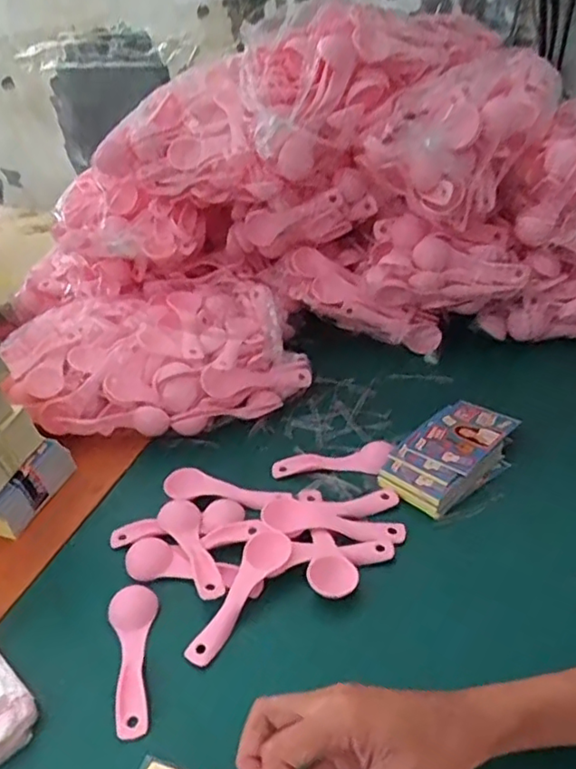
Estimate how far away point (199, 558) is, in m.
0.492
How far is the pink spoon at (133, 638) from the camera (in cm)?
43.5
